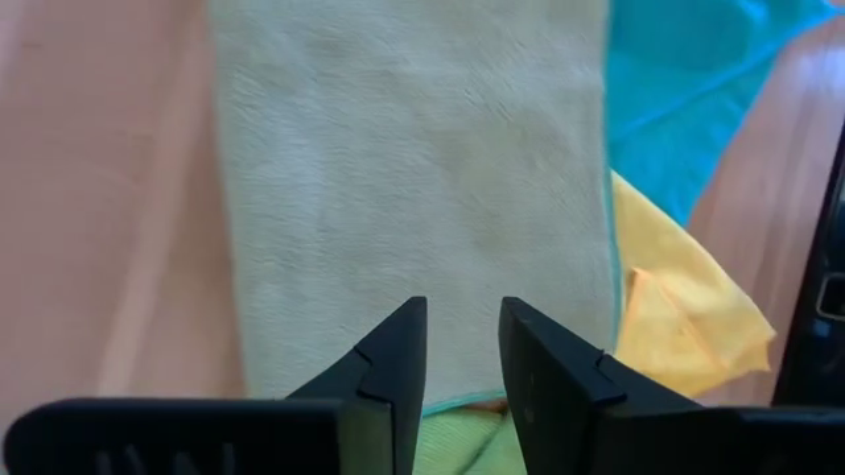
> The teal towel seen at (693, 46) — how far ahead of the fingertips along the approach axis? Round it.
22 cm.
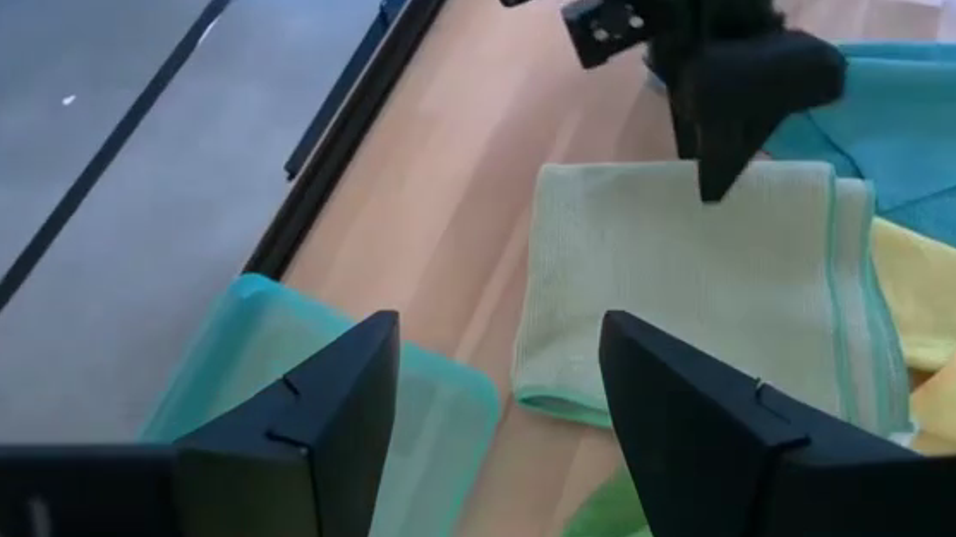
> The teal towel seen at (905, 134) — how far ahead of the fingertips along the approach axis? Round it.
28 cm.
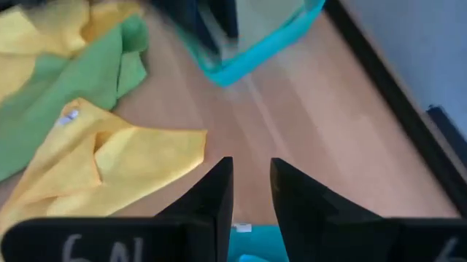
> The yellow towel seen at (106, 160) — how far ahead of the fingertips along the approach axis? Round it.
21 cm.
